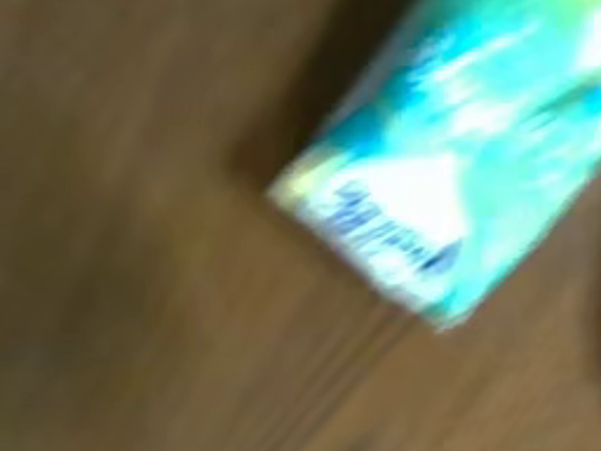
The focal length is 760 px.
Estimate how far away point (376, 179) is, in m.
0.16
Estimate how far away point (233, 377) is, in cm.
21.1
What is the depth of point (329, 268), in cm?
19.8
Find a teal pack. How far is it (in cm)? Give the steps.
Position in the image: (536, 55)
Edges: (390, 41), (581, 189)
Apparent size = sqrt((581 - 390)^2 + (189 - 41)^2) = 242 px
Actual size: about 5.1 cm
Depth = focal length * actual size / apparent size = 760 * 5.1 / 242 = 16.0 cm
